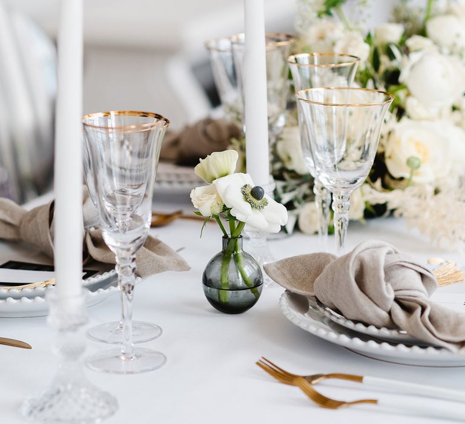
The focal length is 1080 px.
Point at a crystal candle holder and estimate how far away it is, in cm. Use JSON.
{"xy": [69, 371], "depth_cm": 76.5}
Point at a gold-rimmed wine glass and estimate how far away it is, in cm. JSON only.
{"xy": [316, 78], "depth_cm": 113.0}
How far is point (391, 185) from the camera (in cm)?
125.2
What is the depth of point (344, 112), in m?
0.958
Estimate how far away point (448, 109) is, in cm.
128.9
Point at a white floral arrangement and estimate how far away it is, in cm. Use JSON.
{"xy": [234, 198], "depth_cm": 89.9}
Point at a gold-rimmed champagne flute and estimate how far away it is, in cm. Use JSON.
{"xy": [124, 212], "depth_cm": 83.9}
